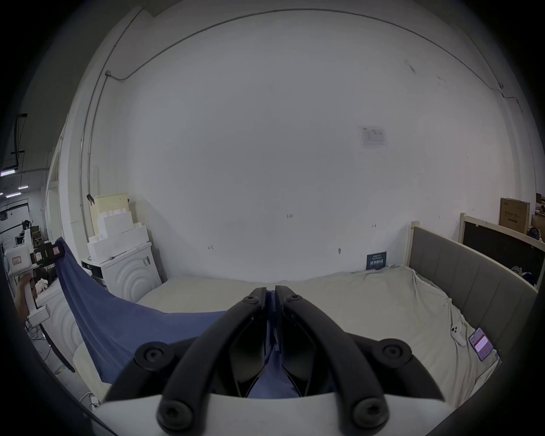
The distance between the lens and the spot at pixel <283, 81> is 92.4 cm.
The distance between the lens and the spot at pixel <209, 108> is 102.1 cm.
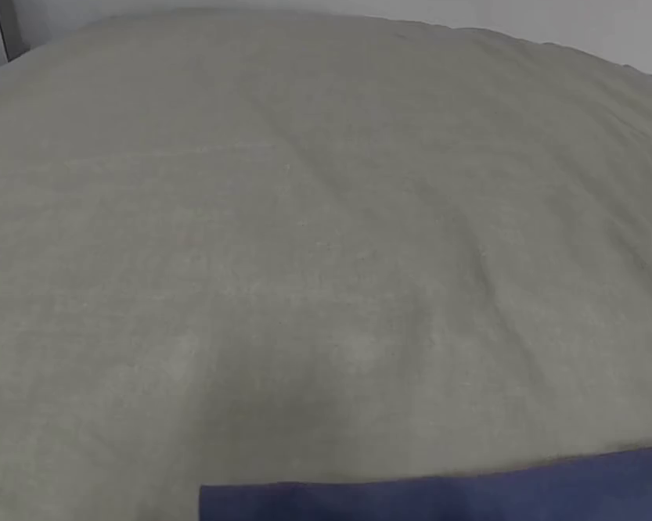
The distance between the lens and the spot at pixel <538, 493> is 12.2 cm.
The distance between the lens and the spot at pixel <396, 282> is 16.9 cm.
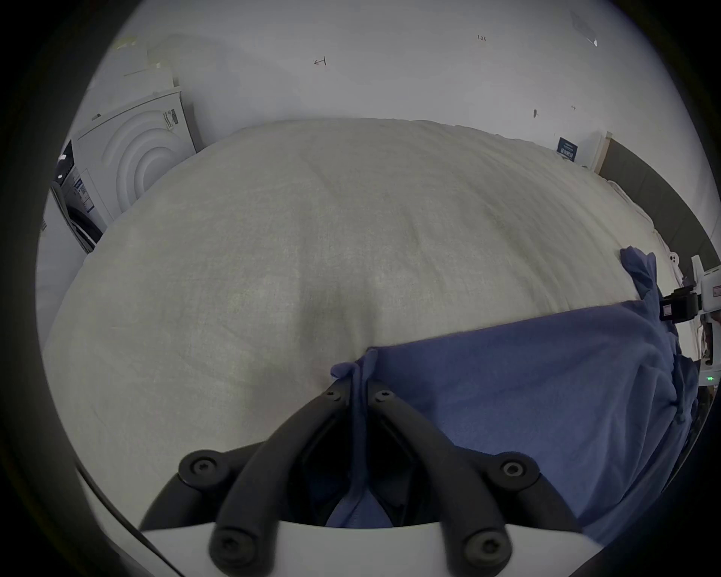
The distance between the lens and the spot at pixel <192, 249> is 16.3 cm.
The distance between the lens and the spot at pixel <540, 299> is 12.6 cm.
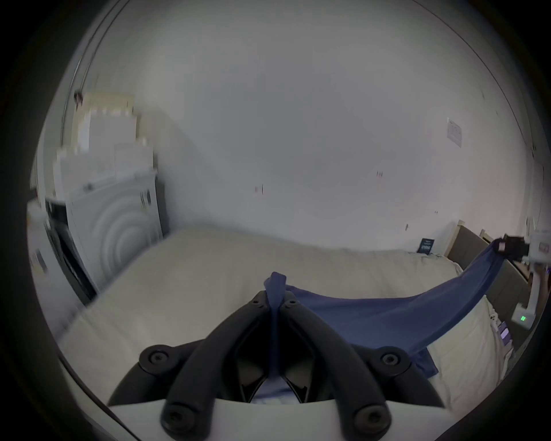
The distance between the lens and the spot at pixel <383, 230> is 89.2 cm.
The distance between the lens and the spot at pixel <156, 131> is 73.9 cm.
